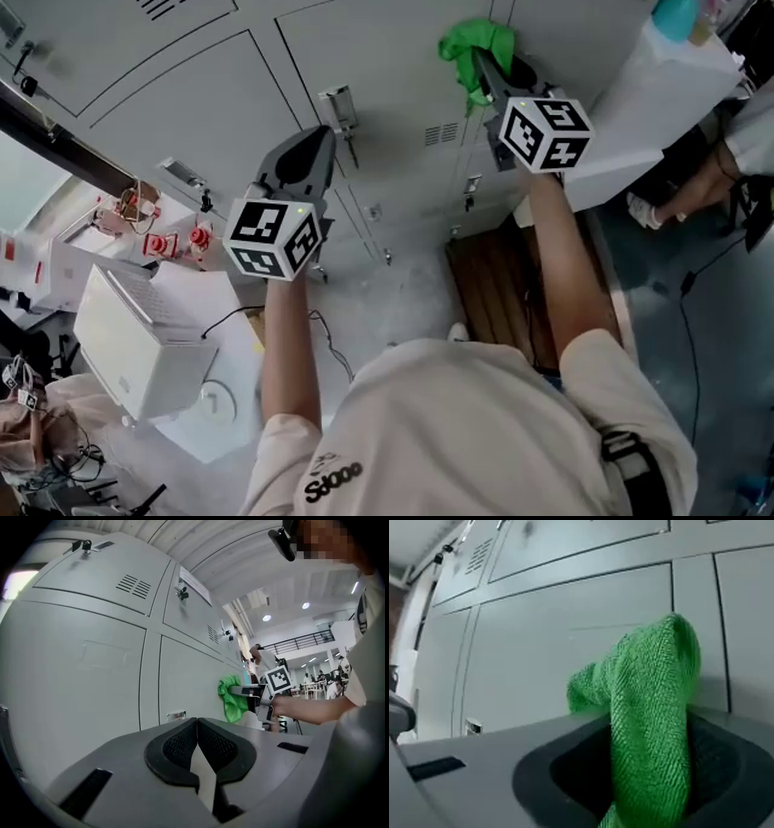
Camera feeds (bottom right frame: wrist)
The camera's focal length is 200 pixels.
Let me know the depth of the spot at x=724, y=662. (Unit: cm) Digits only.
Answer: 9.6
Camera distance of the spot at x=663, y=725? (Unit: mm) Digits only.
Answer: 85
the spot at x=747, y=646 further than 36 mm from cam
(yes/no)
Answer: yes
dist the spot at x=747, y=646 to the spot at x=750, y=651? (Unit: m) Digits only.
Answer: 0.004
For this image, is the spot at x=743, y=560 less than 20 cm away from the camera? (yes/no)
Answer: yes
